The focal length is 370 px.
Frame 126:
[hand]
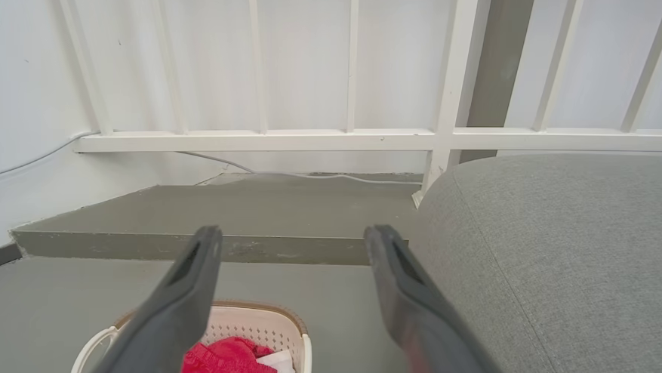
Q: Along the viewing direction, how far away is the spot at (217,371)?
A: 48.4 cm
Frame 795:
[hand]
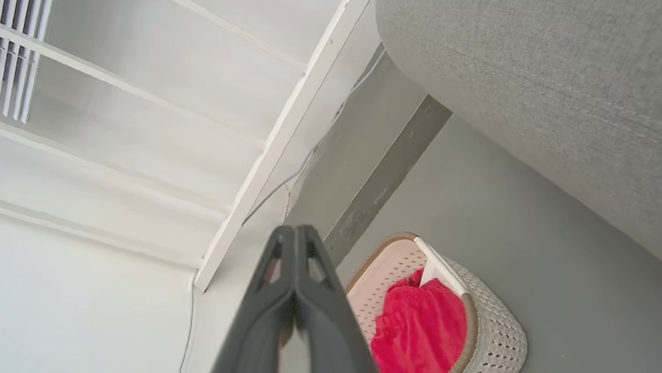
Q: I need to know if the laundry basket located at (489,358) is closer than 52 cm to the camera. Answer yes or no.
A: Yes
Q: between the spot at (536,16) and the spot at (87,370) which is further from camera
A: The spot at (87,370)
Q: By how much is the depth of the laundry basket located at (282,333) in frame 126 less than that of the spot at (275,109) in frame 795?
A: 49.9 cm
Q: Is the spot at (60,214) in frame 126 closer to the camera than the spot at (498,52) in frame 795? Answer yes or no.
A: No
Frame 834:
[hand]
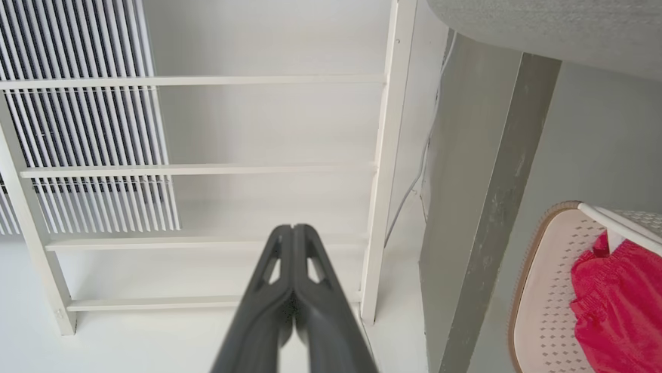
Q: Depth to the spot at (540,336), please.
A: 57.3 cm
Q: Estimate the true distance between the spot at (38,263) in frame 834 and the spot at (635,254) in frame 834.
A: 113.9 cm
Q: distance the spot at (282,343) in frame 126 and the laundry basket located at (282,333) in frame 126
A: 2.0 cm
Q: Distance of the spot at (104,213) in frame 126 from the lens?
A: 87.2 cm
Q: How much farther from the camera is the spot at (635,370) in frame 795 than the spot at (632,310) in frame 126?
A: 10.6 cm
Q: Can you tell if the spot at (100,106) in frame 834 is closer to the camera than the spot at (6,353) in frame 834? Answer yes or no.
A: Yes
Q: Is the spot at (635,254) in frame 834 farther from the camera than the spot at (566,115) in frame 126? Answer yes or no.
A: No
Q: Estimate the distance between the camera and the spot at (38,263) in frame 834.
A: 82.4 cm
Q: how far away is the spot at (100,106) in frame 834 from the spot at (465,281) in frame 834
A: 88.1 cm
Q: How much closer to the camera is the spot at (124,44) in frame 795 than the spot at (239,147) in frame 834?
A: 20.0 cm
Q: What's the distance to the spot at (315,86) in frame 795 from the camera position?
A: 79.9 cm
